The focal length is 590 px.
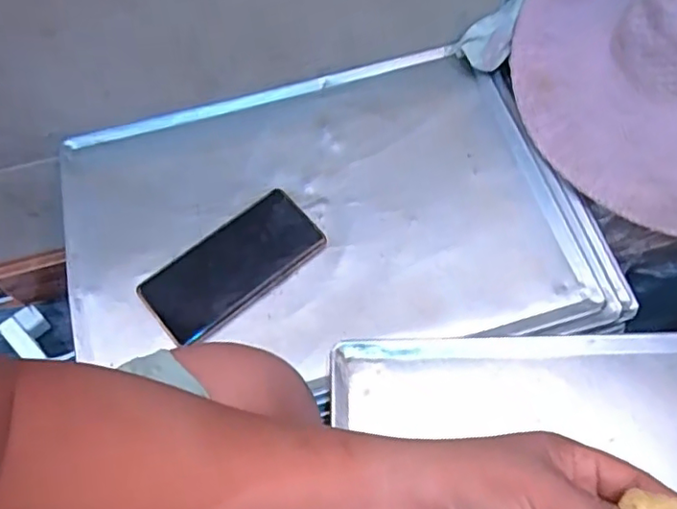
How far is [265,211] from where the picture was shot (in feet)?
1.82

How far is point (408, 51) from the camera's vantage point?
0.62 metres

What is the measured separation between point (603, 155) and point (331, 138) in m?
0.26

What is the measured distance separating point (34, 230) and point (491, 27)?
0.56m

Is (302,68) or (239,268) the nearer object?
(239,268)

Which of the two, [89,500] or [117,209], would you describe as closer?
[89,500]

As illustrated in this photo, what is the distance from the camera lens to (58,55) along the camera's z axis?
0.53m

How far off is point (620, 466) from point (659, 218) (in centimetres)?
31.1

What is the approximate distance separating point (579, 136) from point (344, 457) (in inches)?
16.14

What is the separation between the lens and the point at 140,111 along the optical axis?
0.61 meters

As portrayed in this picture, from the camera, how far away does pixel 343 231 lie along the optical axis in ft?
1.83

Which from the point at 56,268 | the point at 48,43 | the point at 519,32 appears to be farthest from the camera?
the point at 56,268

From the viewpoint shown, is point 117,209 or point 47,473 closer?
point 47,473

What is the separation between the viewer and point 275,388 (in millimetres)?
397

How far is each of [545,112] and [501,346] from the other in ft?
0.81

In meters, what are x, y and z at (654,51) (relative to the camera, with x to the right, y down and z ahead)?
(0.274, -0.176, 0.513)

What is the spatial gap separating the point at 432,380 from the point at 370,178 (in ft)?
0.70

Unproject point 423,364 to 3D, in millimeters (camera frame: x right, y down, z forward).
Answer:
(66, 85, 460)

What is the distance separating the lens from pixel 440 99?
1.990ft

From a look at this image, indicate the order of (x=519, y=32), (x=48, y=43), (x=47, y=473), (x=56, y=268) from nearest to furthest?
(x=47, y=473) < (x=48, y=43) < (x=519, y=32) < (x=56, y=268)

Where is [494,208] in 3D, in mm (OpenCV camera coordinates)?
(149, -44, 568)

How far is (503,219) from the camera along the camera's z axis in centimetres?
56.2

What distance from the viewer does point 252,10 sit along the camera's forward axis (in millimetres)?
537
